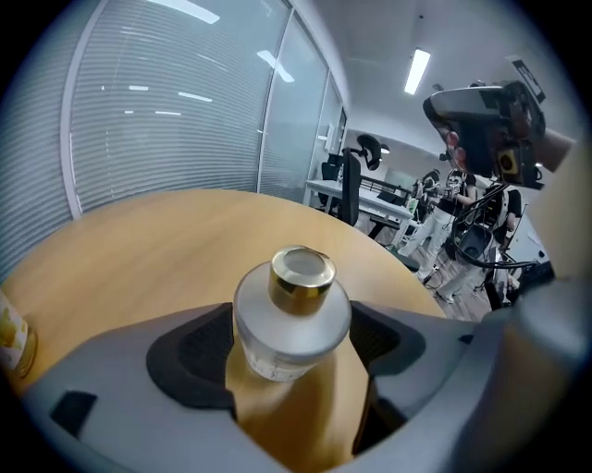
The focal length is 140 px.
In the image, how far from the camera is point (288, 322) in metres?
0.057

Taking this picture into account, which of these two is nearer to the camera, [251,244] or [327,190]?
[251,244]

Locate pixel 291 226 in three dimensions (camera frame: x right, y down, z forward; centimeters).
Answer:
(-0.9, -2.3, 33.1)

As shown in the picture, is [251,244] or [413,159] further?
[413,159]

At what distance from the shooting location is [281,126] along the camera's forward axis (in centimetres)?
103.3

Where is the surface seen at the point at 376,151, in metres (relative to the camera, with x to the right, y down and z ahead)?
(0.380, -0.401, 0.549)

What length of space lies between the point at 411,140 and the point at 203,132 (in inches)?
168.48

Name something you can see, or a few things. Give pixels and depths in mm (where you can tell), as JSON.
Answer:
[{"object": "small container", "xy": [291, 320], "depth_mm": 58}, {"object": "table", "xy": [140, 248]}, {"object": "yellow-capped bottle", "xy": [14, 342]}, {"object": "gold cap", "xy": [302, 272], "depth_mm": 56}]

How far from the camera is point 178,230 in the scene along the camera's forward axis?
23.1cm

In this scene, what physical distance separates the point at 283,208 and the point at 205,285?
35.1cm

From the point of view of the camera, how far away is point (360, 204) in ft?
3.680

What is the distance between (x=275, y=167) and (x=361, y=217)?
9.373 ft

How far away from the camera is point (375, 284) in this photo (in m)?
0.194

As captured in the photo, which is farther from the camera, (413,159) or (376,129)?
(413,159)

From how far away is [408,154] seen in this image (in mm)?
3090

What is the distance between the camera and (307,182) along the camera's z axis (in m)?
1.281

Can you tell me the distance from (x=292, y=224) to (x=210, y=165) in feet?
2.229

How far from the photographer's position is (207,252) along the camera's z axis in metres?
0.196
